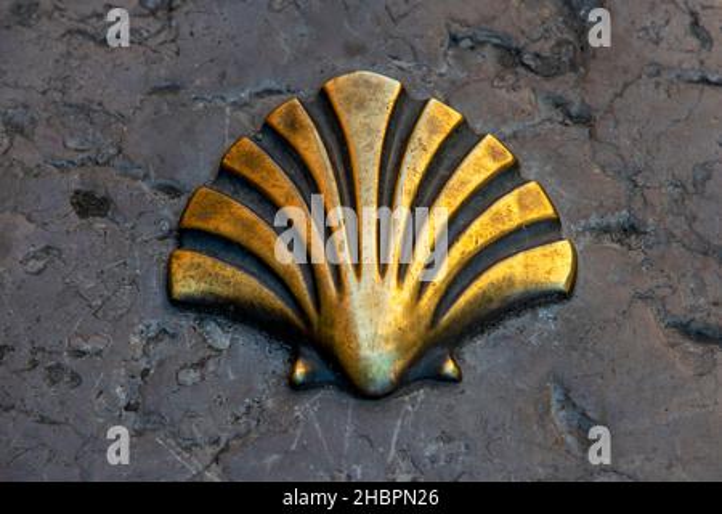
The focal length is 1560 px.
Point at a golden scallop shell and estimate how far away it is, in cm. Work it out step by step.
Location: (371, 294)
Opposite edges: (182, 227), (570, 243)
Size in the image = sqrt((570 - 182)^2 + (243 - 227)^2) = 388 px
Physical size ≈ 10.0 cm
Depth = focal length * physical size / size in the image = 1560 * 10.0 / 388 = 40.2 cm
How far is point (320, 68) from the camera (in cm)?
42.6
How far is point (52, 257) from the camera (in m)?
0.405
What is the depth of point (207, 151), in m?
0.417
